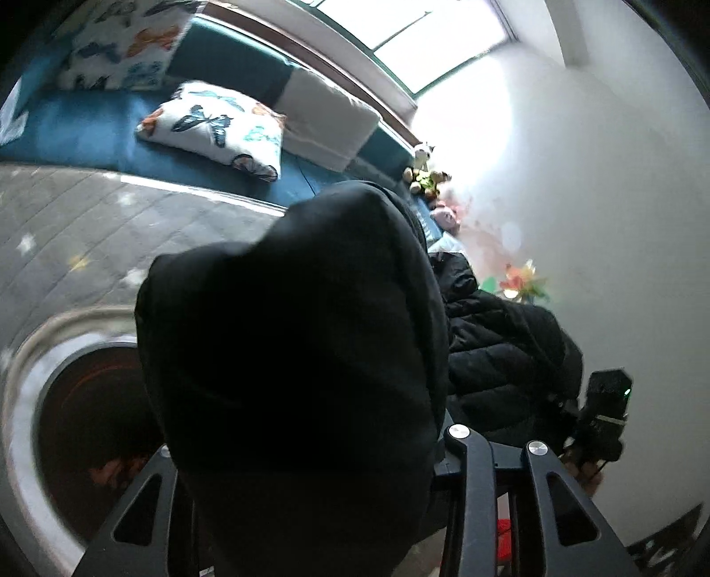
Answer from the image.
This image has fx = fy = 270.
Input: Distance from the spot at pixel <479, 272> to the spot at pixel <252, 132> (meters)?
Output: 1.77 m
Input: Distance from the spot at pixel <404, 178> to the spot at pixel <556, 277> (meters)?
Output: 1.36 m
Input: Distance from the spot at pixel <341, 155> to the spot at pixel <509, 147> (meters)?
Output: 1.38 m
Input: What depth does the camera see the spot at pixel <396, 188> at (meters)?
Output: The depth is 2.00 m.
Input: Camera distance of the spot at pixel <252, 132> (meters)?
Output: 1.00 m, roughly.
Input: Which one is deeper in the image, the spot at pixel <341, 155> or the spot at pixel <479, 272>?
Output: The spot at pixel <479, 272> is the farther one.
